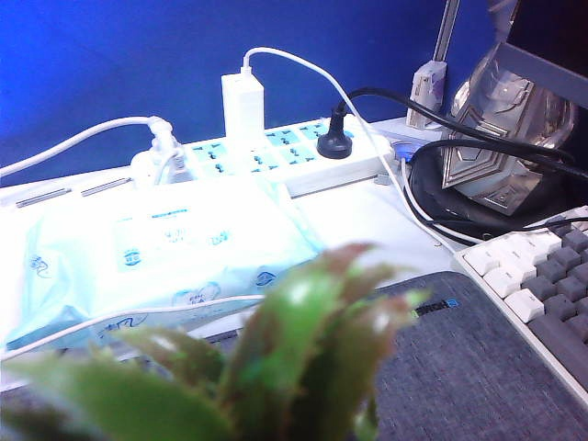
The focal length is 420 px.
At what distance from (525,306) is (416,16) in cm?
37.1

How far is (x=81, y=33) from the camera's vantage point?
14.82 inches

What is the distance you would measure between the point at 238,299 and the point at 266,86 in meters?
0.27

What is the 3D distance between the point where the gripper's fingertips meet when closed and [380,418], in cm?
17.9

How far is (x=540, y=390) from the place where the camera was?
25.7 centimetres

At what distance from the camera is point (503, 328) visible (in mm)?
290

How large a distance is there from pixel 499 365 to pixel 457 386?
0.03 metres

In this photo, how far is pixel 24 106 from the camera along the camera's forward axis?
1.292ft

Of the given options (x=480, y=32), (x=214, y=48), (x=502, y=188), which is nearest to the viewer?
(x=502, y=188)

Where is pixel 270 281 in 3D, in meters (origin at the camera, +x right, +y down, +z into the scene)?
(-0.022, 0.048, 0.323)

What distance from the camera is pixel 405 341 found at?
0.28 meters

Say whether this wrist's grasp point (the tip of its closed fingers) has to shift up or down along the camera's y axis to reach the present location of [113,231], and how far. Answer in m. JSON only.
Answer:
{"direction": "up", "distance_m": 0.028}

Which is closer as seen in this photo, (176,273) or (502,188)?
(176,273)

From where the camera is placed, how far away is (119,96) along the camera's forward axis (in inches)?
16.68

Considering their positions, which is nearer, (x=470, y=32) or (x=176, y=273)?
(x=176, y=273)

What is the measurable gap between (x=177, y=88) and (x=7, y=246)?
0.22 m

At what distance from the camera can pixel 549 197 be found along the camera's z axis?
1.216 ft

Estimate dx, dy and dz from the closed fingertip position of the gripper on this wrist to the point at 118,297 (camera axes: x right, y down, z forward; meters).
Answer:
(-0.110, 0.014, 0.179)

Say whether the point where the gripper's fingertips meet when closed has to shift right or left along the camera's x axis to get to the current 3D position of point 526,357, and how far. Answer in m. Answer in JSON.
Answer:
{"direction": "right", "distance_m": 0.157}

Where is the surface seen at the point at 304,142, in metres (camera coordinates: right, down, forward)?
(0.006, -0.084, 0.461)

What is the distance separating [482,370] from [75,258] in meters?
0.28

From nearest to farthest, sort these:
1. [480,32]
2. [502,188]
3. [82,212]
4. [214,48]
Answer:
1. [82,212]
2. [502,188]
3. [214,48]
4. [480,32]

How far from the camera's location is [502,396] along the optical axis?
0.26 m

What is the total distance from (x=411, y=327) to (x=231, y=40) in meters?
0.33

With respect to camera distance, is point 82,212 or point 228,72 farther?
point 228,72

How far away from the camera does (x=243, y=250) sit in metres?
0.32

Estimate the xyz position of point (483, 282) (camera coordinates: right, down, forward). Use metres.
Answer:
(0.142, 0.049, 0.322)
